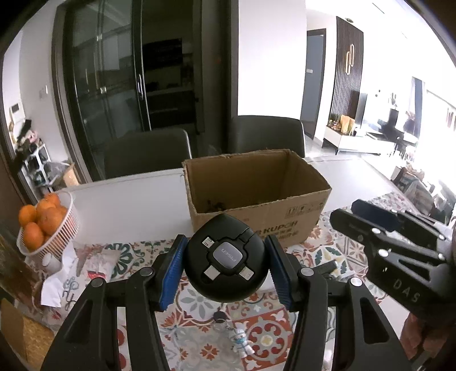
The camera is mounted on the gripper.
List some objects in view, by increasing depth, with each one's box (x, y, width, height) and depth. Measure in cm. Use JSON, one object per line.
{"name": "brown cardboard box", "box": [183, 150, 148, 97], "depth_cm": 43.1}
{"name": "black chair", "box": [104, 128, 88, 50], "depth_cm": 59.4}
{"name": "black chair", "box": [228, 116, 77, 42], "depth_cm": 75.9}

